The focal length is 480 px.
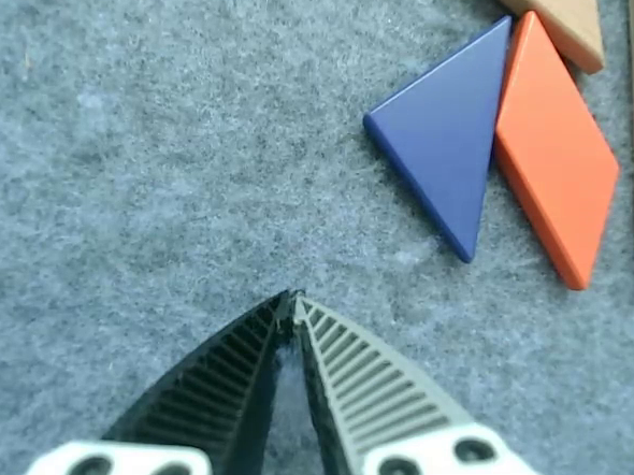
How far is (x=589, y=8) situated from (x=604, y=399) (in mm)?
106

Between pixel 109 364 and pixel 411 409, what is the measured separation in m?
0.084

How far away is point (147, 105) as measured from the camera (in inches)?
5.17

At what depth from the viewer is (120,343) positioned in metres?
0.130

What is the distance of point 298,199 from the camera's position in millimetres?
132

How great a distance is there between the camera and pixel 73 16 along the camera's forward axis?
13.1cm

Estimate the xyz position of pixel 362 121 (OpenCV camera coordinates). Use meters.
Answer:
(0.013, -0.032, 0.133)

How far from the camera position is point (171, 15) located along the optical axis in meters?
0.132

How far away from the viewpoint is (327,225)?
0.132m

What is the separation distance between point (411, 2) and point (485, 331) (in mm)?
93

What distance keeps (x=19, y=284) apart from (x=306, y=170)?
8.1cm

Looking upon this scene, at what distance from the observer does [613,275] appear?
0.442ft

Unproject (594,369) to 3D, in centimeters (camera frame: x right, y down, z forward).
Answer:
(7.6, 3.6, 13.4)

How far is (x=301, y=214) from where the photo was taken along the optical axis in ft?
0.433

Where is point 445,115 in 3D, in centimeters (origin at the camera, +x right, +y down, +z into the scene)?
(3.3, -3.1, 12.4)

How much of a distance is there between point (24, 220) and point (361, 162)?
3.59 inches

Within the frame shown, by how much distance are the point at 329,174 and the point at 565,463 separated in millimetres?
102

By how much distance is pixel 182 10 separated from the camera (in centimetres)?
13.2
